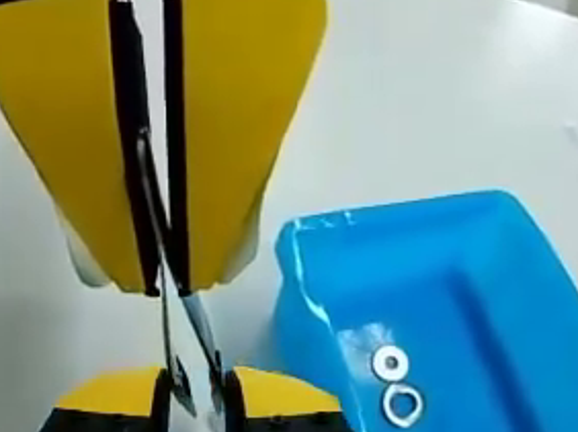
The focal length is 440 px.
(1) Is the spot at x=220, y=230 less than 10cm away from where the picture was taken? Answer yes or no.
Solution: Yes
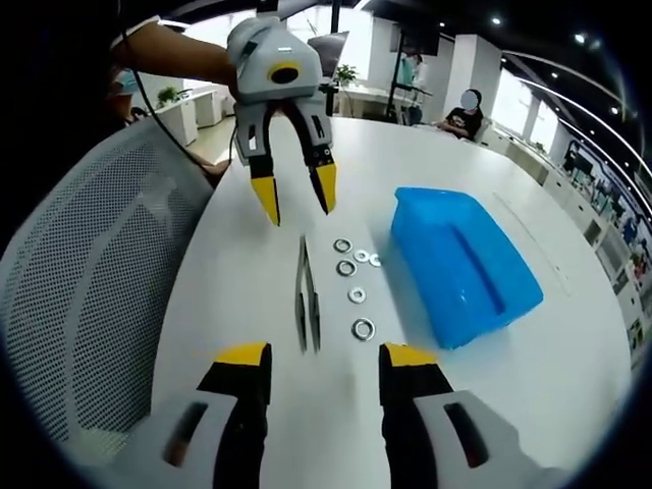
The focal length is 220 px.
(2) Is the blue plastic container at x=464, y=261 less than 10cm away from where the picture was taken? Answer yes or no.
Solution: No
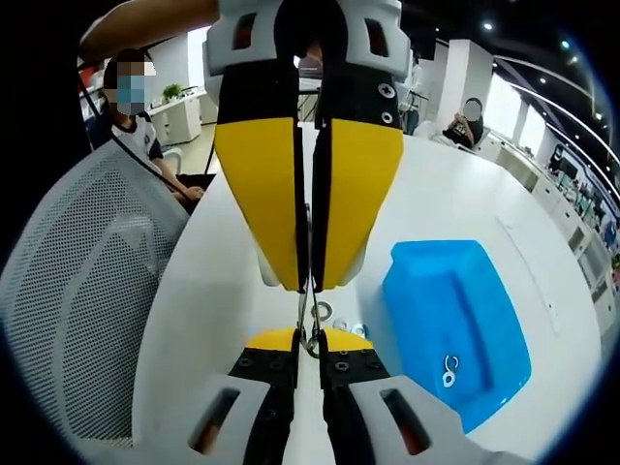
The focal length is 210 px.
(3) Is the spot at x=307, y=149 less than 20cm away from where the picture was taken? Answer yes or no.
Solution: No
